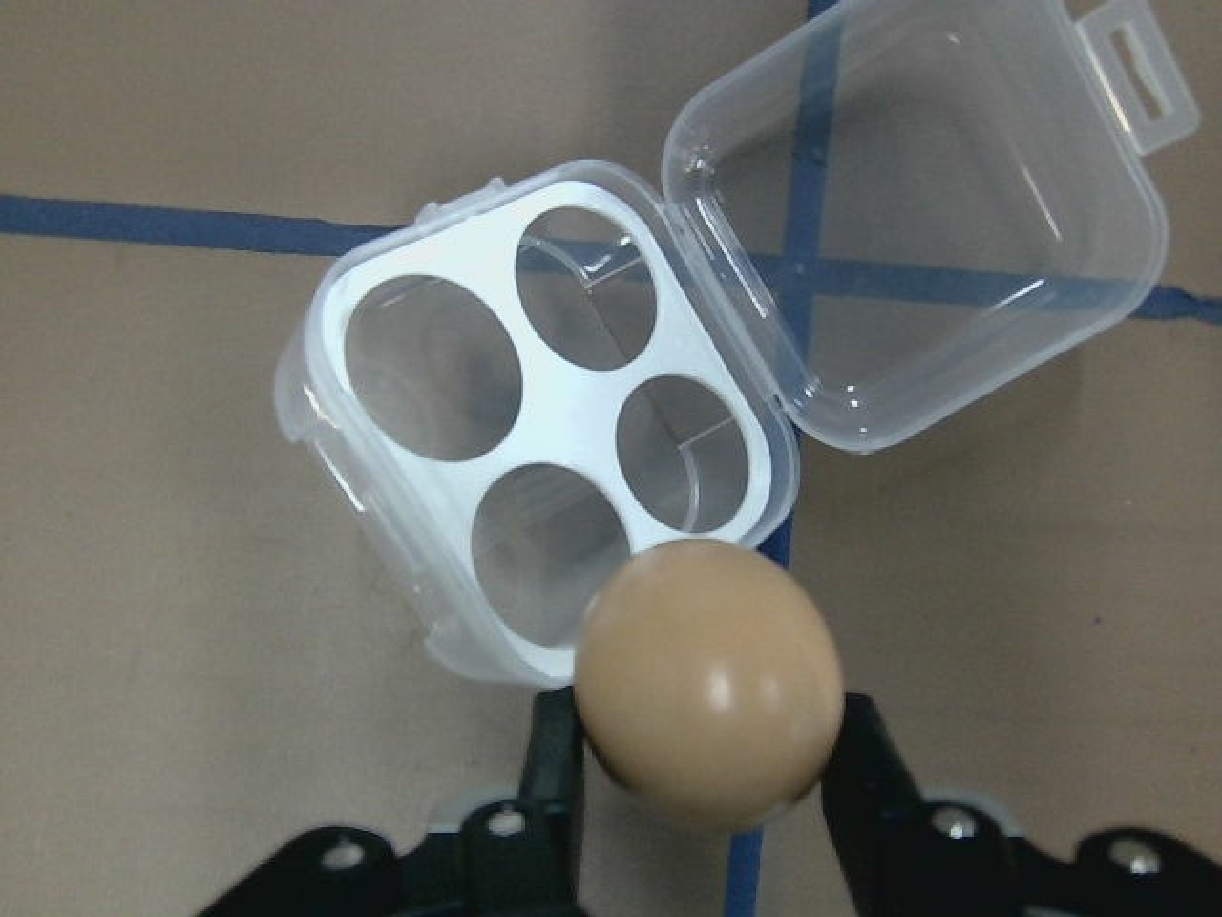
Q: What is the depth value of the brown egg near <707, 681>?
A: Roughly 12.9 cm.
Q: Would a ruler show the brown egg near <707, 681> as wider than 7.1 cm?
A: No.
